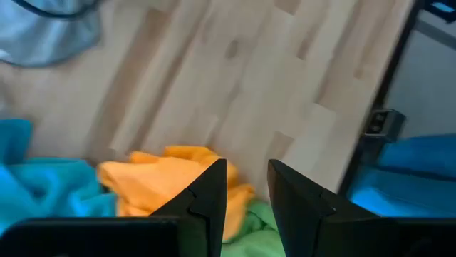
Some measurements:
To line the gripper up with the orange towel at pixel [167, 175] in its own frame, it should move 9.2 cm left and 10.4 cm down.
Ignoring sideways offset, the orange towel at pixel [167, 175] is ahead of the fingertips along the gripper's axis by 16.9 cm.
